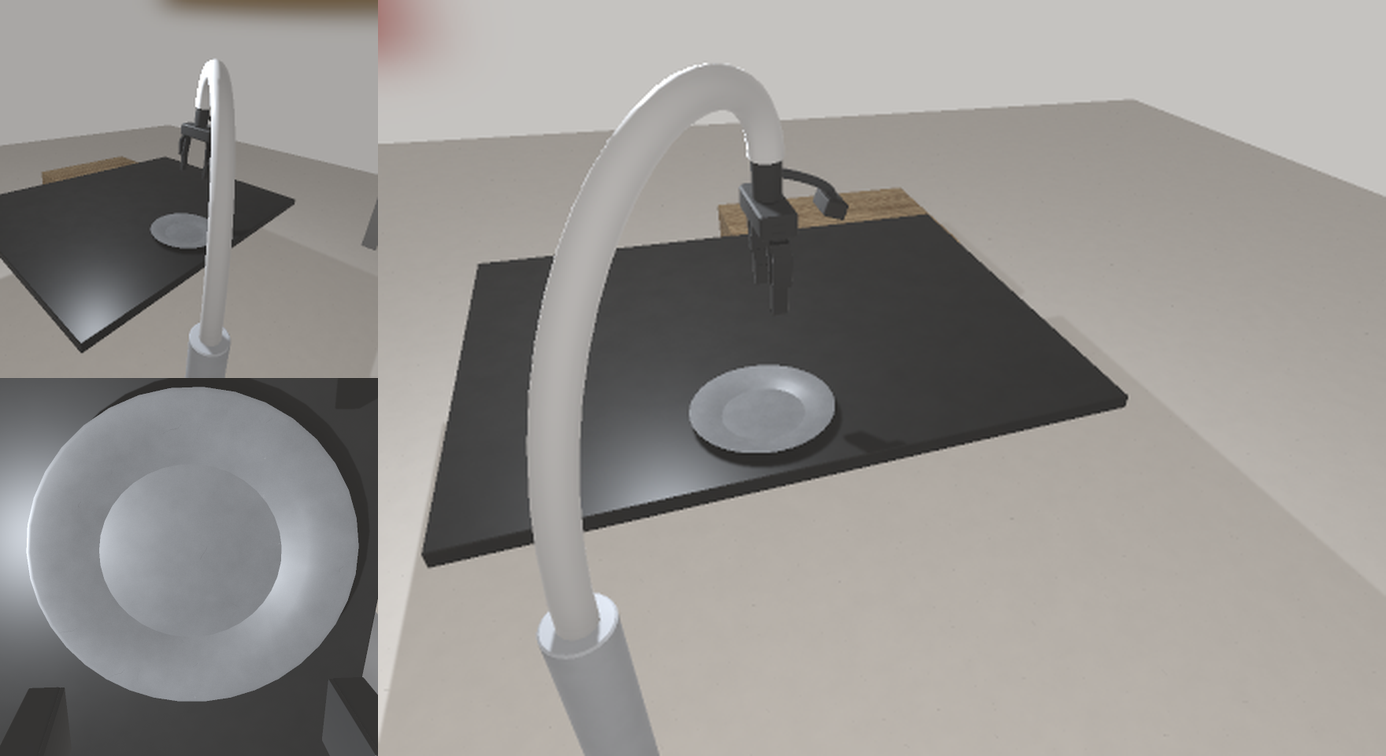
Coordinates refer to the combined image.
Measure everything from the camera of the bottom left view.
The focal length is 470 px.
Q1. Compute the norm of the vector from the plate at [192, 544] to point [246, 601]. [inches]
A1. 2.5 in

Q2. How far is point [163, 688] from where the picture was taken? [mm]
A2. 388 mm

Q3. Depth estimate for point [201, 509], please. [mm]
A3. 350 mm

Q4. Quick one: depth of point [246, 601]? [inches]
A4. 14.8 in

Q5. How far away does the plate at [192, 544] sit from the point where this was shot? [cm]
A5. 35.9 cm

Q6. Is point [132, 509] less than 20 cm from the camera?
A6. no

